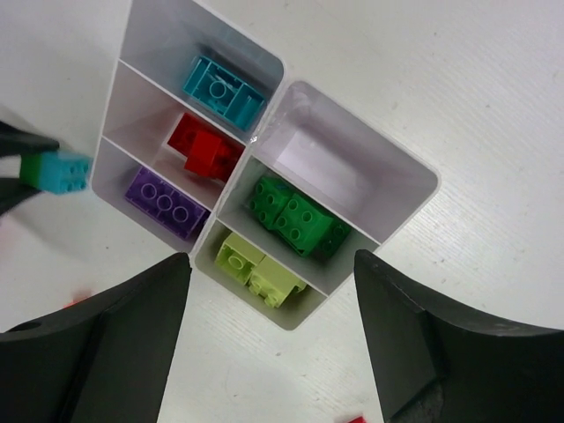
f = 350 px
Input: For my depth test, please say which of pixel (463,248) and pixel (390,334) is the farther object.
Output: pixel (463,248)
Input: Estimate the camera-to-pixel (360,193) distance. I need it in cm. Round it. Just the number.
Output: 31
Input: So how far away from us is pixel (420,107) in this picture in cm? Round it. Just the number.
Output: 30
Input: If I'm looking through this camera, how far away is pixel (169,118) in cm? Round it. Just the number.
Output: 30
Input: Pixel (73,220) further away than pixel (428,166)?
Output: Yes
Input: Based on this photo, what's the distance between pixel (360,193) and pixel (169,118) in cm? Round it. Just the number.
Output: 18
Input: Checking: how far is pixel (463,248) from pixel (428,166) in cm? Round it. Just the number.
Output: 17
